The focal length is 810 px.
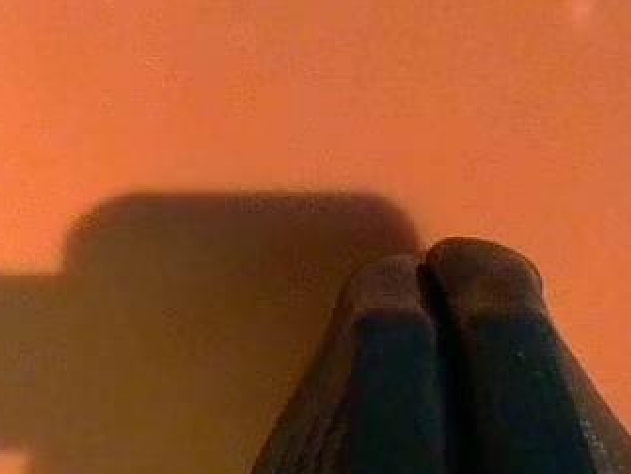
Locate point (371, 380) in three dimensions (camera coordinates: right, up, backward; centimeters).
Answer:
(0.5, -1.2, -6.8)

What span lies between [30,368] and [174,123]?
39 mm

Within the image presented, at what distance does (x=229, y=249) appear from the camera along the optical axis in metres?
0.110

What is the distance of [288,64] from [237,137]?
0.013 meters

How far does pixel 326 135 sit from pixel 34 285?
4.6cm

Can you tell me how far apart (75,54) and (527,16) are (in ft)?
0.222

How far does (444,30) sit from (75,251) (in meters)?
0.062

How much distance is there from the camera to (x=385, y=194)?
0.111 meters

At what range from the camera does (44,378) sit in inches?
4.30

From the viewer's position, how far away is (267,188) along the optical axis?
0.370ft

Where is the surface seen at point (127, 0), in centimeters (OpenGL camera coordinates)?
(-2.9, 3.6, -12.2)

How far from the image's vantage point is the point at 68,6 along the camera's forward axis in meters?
0.124

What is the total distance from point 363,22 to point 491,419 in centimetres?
7.2

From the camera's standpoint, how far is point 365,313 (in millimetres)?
77

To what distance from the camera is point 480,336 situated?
7.2cm

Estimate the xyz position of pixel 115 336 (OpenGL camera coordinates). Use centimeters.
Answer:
(-2.7, -1.3, -10.9)

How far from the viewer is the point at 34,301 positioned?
0.373 ft

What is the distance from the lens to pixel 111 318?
0.360ft
